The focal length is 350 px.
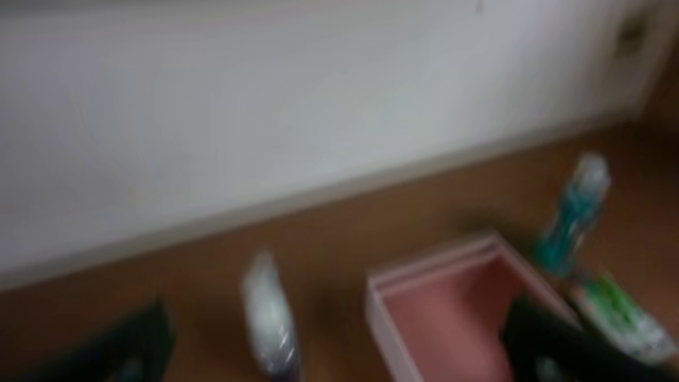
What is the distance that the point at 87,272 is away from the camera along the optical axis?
58.1 cm

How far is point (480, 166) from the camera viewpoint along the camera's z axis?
771mm

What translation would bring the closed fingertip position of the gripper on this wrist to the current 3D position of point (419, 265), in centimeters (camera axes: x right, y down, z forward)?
(10.2, 6.1, 34.6)

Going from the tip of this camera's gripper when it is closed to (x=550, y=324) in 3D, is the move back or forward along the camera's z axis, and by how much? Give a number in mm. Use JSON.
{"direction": "back", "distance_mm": 20}

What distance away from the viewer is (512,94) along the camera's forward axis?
0.724 metres

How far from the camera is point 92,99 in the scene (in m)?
0.462

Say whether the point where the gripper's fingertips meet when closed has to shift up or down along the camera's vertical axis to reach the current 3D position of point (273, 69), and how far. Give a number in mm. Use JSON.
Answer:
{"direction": "up", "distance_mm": 219}

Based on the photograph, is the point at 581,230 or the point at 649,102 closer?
the point at 581,230

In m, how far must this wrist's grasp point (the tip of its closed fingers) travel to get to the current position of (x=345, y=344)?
0.408

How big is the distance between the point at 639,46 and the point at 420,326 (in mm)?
816

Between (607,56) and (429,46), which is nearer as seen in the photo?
(429,46)

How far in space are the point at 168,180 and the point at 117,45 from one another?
0.706 feet

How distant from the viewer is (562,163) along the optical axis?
764 millimetres

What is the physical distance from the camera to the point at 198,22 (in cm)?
45.3

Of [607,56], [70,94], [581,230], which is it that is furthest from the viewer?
[607,56]

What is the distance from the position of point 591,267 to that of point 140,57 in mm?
735

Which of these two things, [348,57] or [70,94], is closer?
[70,94]

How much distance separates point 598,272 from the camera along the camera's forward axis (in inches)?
21.09

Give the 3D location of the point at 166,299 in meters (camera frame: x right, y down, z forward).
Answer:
(-0.271, 0.168, 0.532)

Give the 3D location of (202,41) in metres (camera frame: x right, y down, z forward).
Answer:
(-0.189, -0.204, 0.468)

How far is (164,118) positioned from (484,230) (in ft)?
1.837

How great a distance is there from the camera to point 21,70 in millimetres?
419

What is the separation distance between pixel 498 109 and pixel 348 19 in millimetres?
400

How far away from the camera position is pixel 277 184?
648 millimetres

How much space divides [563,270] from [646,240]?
7.02 inches

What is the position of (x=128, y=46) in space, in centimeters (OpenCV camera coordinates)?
(-27.4, -18.8, 44.2)

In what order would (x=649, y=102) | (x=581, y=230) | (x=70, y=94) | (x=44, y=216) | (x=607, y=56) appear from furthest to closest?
1. (x=649, y=102)
2. (x=607, y=56)
3. (x=44, y=216)
4. (x=581, y=230)
5. (x=70, y=94)
